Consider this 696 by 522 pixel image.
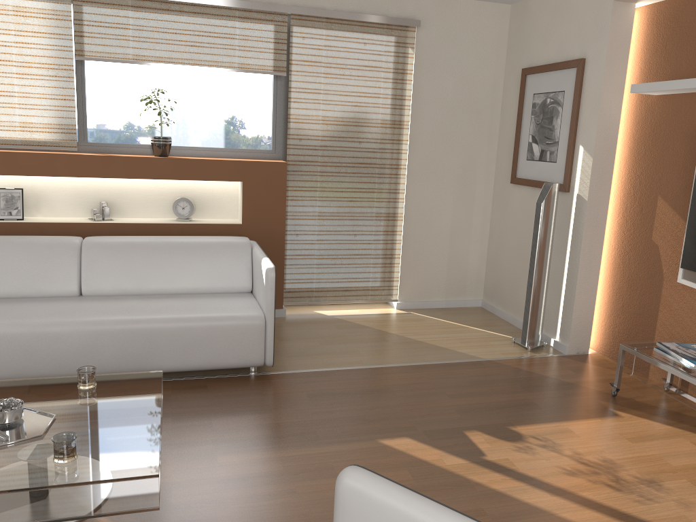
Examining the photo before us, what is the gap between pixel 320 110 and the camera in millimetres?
4578

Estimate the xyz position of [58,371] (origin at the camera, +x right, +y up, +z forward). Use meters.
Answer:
(-1.54, -0.59, 3.20)

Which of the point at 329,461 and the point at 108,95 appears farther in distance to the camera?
the point at 108,95

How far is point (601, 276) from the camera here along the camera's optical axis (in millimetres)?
4220

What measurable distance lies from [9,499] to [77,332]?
4.75 feet

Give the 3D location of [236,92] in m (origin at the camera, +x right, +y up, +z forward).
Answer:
(-0.86, 1.29, 4.64)

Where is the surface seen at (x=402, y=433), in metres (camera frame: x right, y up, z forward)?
(0.26, -0.84, 2.94)

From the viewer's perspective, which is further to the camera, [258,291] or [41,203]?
[41,203]

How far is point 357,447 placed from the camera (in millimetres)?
2787

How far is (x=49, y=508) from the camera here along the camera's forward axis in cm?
188

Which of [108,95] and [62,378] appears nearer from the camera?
[62,378]

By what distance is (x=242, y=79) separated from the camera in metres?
4.63

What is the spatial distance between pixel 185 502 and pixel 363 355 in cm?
185

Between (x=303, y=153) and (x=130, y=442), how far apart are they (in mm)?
2894

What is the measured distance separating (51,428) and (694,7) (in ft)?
12.8

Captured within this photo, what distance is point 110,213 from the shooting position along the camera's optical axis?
14.7 feet

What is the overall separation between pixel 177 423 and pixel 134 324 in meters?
0.65

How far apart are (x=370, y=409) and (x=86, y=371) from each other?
1.41 meters

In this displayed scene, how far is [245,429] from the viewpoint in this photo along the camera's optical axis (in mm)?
2901

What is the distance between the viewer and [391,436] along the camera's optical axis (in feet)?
9.53

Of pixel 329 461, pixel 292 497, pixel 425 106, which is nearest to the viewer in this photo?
pixel 292 497

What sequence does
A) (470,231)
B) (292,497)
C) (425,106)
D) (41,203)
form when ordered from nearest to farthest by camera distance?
(292,497), (41,203), (425,106), (470,231)

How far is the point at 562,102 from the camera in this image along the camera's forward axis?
166 inches
